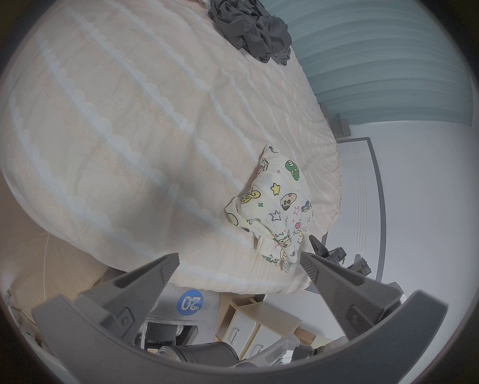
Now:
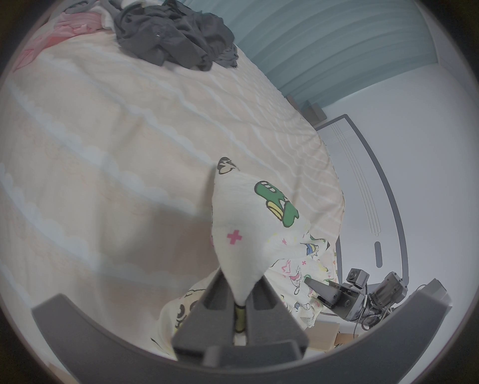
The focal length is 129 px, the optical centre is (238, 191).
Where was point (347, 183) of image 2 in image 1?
[348, 196]
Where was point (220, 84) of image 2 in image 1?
[271, 76]
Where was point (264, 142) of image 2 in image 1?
[289, 127]
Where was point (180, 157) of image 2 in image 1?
[243, 109]
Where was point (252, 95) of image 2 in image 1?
[291, 91]
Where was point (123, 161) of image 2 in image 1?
[217, 95]
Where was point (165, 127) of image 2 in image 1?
[238, 90]
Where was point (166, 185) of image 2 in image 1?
[233, 118]
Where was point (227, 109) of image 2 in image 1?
[272, 95]
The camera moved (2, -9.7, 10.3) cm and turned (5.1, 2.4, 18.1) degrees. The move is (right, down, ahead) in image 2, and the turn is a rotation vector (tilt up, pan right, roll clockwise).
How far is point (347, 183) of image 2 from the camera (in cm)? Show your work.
Same point in image 1: (348, 196)
Lens distortion: too large to triangulate
Estimated depth ≈ 78.5 cm
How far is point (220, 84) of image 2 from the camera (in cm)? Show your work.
Same point in image 1: (271, 76)
Lens distortion: too large to triangulate
Estimated depth ≈ 26.6 cm
